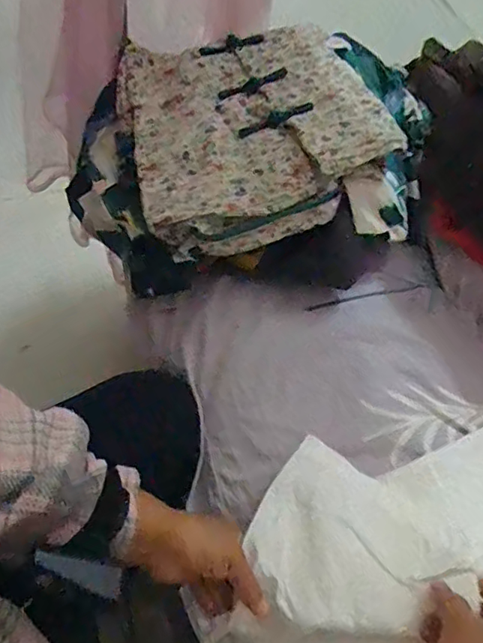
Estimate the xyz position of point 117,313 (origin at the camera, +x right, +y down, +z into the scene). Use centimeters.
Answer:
(-28.5, -1.8, 121.4)

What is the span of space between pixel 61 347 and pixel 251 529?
0.846m

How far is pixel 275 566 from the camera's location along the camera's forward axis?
49.0cm

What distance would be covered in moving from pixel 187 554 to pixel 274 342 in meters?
0.255

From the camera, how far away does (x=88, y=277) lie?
3.893ft

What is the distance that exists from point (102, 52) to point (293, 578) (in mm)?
623

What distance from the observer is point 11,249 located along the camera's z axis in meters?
1.147

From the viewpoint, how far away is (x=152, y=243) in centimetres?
62.2

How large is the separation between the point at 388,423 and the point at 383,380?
4.8 centimetres

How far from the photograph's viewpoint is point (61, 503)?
366 mm

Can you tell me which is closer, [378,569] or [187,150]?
[378,569]

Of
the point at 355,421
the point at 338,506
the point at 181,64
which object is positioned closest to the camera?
the point at 338,506

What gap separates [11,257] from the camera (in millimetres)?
1157

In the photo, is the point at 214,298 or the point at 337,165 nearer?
the point at 337,165

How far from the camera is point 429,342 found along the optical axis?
64.0cm

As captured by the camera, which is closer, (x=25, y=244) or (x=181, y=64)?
(x=181, y=64)

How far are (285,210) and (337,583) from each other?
1.171 feet

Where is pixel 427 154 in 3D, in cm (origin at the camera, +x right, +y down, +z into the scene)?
(22.8, -20.7, 69.3)

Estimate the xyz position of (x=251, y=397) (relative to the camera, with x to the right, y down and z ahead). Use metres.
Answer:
(0.010, 0.084, 0.604)

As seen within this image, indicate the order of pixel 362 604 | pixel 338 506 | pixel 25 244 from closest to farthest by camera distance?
pixel 362 604 < pixel 338 506 < pixel 25 244

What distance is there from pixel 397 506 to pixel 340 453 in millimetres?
70

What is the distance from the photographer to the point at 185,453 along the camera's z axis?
23.78 inches

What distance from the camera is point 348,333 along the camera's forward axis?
0.623 m
